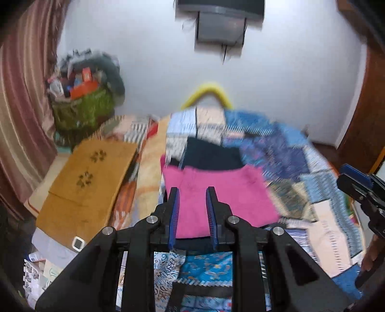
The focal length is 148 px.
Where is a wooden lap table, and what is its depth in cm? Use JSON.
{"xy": [84, 182], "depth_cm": 43.7}
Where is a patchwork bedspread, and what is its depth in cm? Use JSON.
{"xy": [300, 167], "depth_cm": 50.2}
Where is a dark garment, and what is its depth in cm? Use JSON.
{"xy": [211, 156], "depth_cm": 42.3}
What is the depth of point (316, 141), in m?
1.565
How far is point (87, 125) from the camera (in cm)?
104.7
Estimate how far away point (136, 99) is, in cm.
137.1
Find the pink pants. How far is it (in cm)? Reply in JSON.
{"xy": [238, 194], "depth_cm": 32.3}
